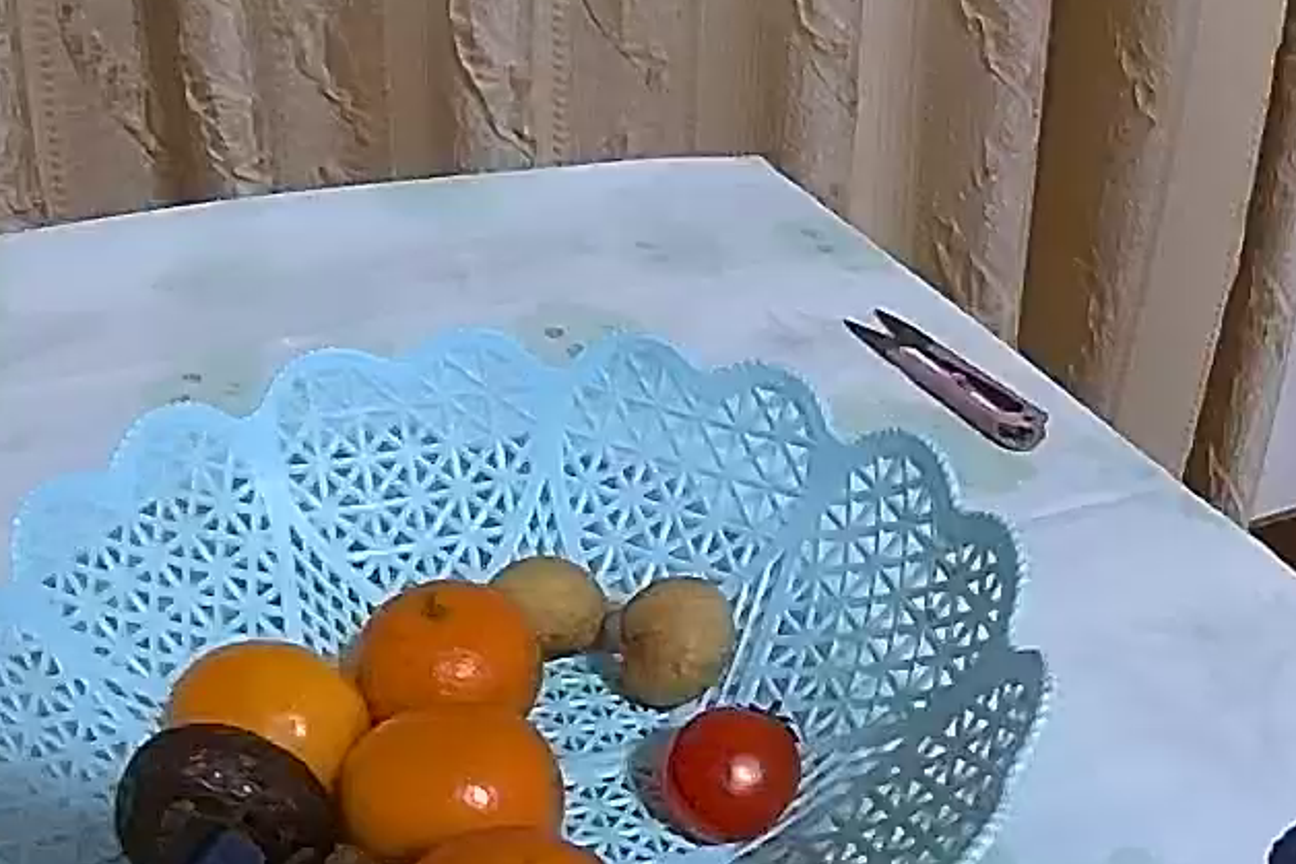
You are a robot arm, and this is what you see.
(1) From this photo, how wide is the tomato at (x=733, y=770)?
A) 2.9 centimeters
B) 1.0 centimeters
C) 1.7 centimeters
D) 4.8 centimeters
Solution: A) 2.9 centimeters
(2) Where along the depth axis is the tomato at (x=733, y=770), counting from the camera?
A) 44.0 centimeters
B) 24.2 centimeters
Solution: B) 24.2 centimeters
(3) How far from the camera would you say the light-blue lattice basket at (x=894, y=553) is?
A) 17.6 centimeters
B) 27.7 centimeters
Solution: B) 27.7 centimeters
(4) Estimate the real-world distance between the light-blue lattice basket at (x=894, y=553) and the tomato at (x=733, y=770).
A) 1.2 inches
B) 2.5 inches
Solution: B) 2.5 inches
